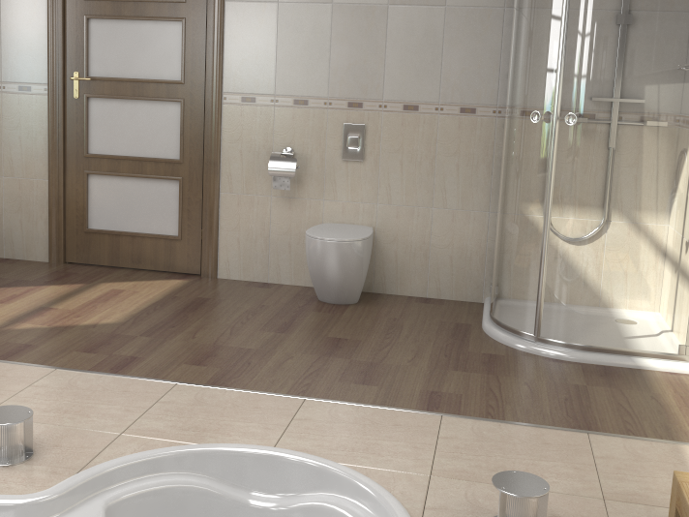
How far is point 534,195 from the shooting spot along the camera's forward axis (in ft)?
12.5

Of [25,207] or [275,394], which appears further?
[25,207]

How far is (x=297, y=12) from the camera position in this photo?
4.60 m

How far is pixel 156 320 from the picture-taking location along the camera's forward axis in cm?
406

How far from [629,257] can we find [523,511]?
5.68 ft

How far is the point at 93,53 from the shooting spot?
192 inches

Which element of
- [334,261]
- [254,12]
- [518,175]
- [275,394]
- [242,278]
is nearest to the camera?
[275,394]

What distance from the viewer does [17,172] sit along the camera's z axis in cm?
508

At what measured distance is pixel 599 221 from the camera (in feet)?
12.1

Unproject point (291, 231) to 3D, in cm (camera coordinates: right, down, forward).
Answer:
(-30, -15, 484)

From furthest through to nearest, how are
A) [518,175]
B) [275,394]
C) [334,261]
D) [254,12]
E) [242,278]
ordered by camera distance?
[242,278], [254,12], [334,261], [518,175], [275,394]

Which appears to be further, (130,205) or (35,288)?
(130,205)

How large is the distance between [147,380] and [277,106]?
1.98m

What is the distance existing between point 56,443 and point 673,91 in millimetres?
2709

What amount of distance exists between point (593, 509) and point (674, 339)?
4.85 feet

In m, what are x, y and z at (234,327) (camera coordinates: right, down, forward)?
(-0.51, 0.32, 4.02)

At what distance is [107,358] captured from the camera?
350 centimetres

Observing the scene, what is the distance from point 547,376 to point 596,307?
16.2 inches

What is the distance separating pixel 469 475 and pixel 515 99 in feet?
6.29

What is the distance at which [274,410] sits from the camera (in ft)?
10.0

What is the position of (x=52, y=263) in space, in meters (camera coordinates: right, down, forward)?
(-1.76, 0.03, 5.13)

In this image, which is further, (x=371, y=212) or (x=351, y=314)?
(x=371, y=212)

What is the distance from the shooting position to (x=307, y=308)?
4.43 metres
